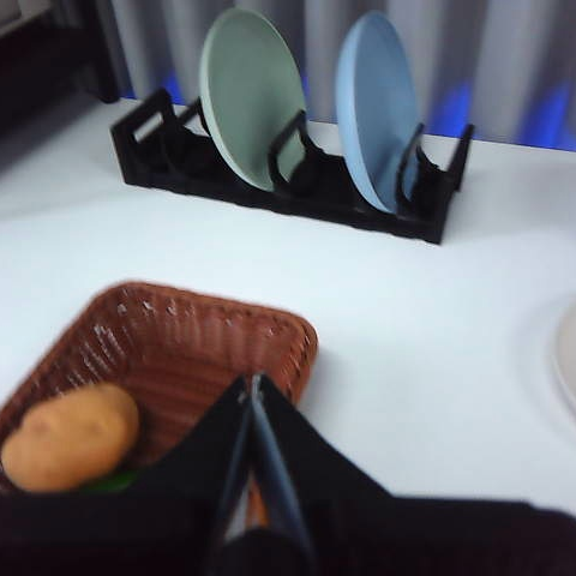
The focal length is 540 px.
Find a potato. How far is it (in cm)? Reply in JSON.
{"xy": [72, 436], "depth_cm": 34.7}
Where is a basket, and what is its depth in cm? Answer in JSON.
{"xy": [184, 348], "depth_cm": 46.6}
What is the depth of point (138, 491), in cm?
7.6
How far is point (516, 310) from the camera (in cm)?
49.6
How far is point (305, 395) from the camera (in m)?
0.45
